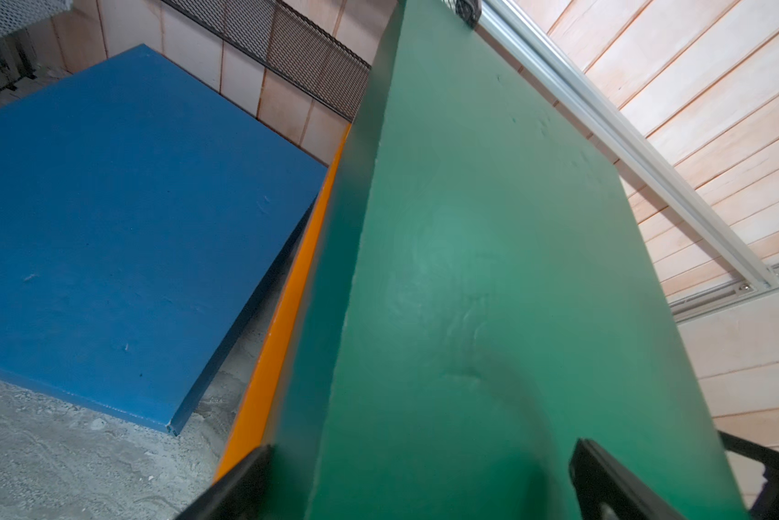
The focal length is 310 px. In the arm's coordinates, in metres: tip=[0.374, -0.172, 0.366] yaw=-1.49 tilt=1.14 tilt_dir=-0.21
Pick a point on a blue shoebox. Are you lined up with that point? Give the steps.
Blue shoebox: pixel (136, 228)
Spot straight below the gripper: (425, 454)
Error right in the image ≈ -0.170 m
Error up in the image ≈ 0.183 m
Image right, in the arm's axes = (cos(yaw), sin(yaw)) = (cos(-1.49), sin(-1.49)) = (0.081, -0.997)
Image up, in the arm's axes = (-sin(yaw), cos(yaw)) = (0.997, 0.081)
Move = error right · image right + error up · image up = -0.170 · (0.081, -0.997) + 0.183 · (0.997, 0.081) = (0.169, 0.184) m
Goal = tip + move = (0.374, -0.172) + (0.169, 0.184) = (0.543, 0.012) m
Distance to move = √(0.169² + 0.184²) = 0.250 m
Lined up (within 0.02 m)? 0.250 ≥ 0.02, so no
